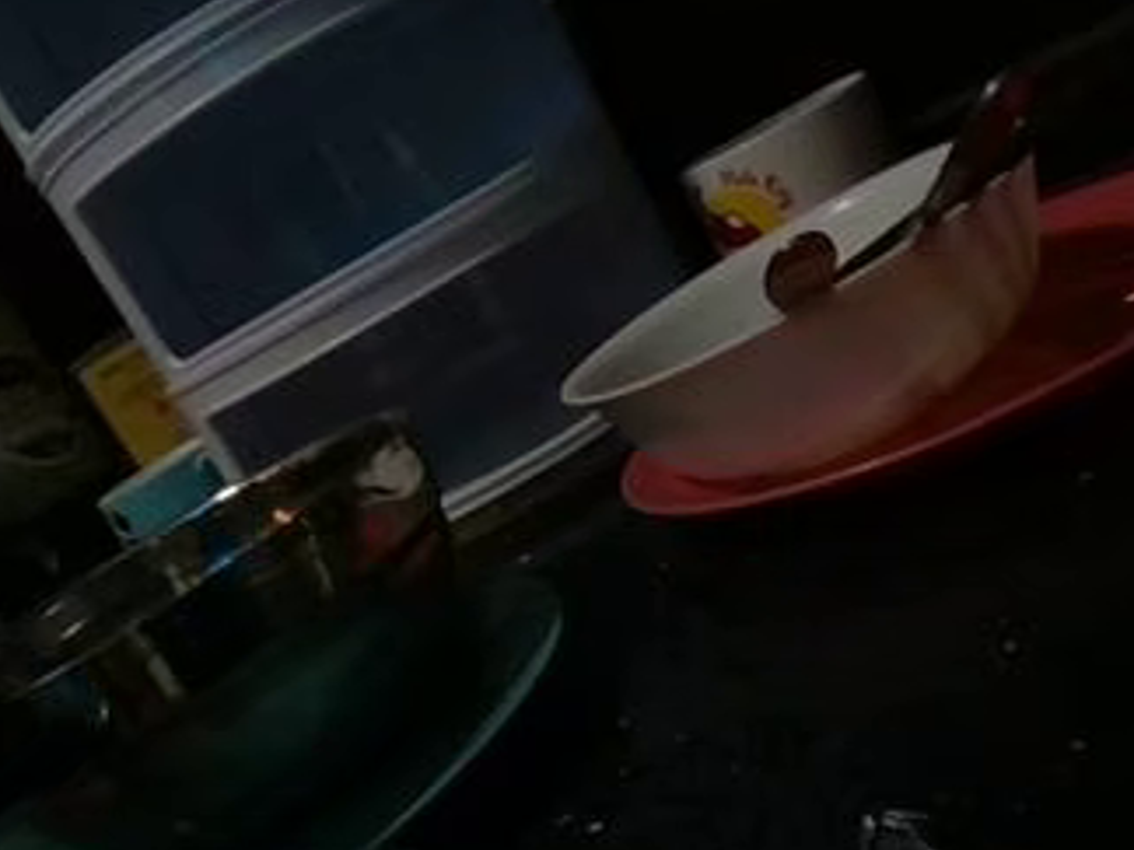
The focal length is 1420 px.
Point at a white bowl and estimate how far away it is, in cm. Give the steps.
Pixel: (726, 386)
Edges: (636, 443), (1037, 214)
Size in the image = sqrt((1037 - 636)**2 + (443 - 214)**2) = 462 px
True size ~ 11.9 cm
Distance from the camera = focal length * true size / size in the image = 1420 * 11.9 / 462 = 36.6 cm
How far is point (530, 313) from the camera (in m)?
0.56
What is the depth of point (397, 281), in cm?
54.0
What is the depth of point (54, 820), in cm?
31.7
